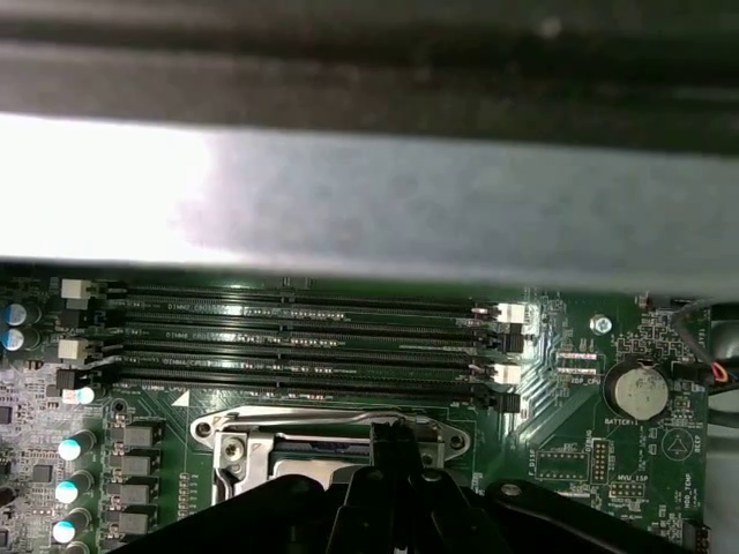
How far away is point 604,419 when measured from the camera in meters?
0.171

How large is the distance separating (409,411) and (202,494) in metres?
0.082

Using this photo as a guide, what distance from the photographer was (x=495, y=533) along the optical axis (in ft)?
0.272

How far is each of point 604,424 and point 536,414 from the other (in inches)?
1.04

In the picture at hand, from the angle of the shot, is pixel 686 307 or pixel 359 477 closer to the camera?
pixel 359 477

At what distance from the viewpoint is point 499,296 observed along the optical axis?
0.169 meters

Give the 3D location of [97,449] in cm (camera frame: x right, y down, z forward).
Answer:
(-10.0, 6.1, 16.8)

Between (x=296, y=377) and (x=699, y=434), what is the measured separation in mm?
154

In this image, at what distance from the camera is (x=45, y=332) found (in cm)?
16.8

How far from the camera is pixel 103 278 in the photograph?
0.159 metres

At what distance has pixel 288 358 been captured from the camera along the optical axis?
16.8 cm

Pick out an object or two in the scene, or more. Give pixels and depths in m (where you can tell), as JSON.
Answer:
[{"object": "coin battery", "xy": [639, 389], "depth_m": 0.166}, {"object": "metal wall", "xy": [370, 196]}]

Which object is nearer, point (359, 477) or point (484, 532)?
point (484, 532)

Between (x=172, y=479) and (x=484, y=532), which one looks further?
(x=172, y=479)

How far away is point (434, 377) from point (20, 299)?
0.156 metres

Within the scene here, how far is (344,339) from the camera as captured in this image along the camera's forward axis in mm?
169

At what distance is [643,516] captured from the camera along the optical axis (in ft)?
0.562

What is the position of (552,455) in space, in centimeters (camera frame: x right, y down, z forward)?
(7.0, 6.4, 17.1)
